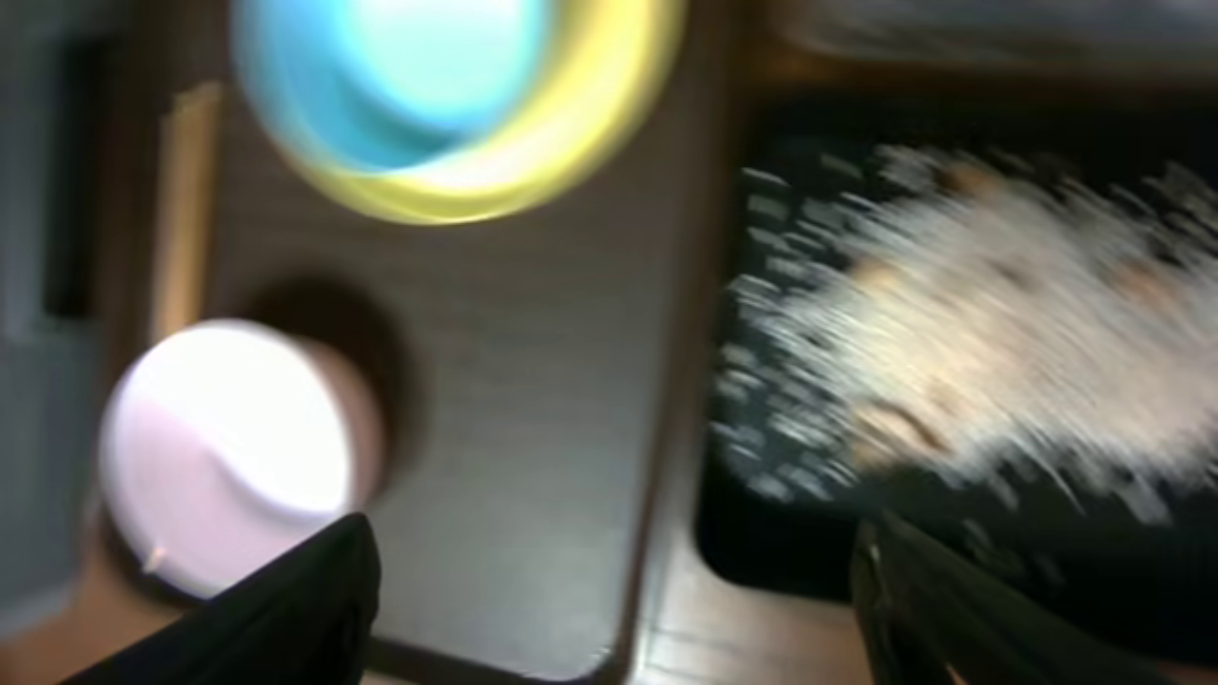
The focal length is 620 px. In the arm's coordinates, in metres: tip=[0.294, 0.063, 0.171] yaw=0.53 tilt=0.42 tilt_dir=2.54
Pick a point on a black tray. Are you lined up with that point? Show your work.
Black tray: at (838, 514)
Spot straight below the gripper: (681, 400)
Error right in the picture ≈ 0.067 m
Error up in the picture ≈ -0.047 m
Picture right, in the arm's axes = (cos(yaw), sin(yaw)) = (cos(0.53), sin(0.53)) = (0.863, 0.506)
Picture up, in the arm's axes = (-sin(yaw), cos(yaw)) = (-0.506, 0.863)
Move = error right × picture right + error up × picture up = 0.067 × (0.863, 0.506) + (-0.047) × (-0.506, 0.863) = (0.082, -0.007) m
Target = tip + move = (0.294, 0.063) + (0.082, -0.007) = (0.376, 0.056) m
Distance to move = √(0.082² + (-0.007)²) = 0.082 m
Lined up (within 0.02 m)? 0.082 ≥ 0.02, so no
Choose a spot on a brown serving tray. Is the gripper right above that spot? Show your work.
Brown serving tray: at (554, 383)
Spot straight below the gripper: (681, 400)
Error right in the picture ≈ -0.057 m
Error up in the picture ≈ 0.006 m
Picture right, in the arm's axes = (cos(yaw), sin(yaw)) = (cos(0.53), sin(0.53)) = (0.863, 0.506)
Picture up, in the arm's axes = (-sin(yaw), cos(yaw)) = (-0.506, 0.863)
Move = error right × picture right + error up × picture up = -0.057 × (0.863, 0.506) + 0.006 × (-0.506, 0.863) = (-0.052, -0.024) m
Target = tip + move = (0.294, 0.063) + (-0.052, -0.024) = (0.242, 0.039) m
Distance to move = √((-0.052)² + (-0.024)²) = 0.057 m
Lined up (within 0.02 m)? 0.057 ≥ 0.02, so no
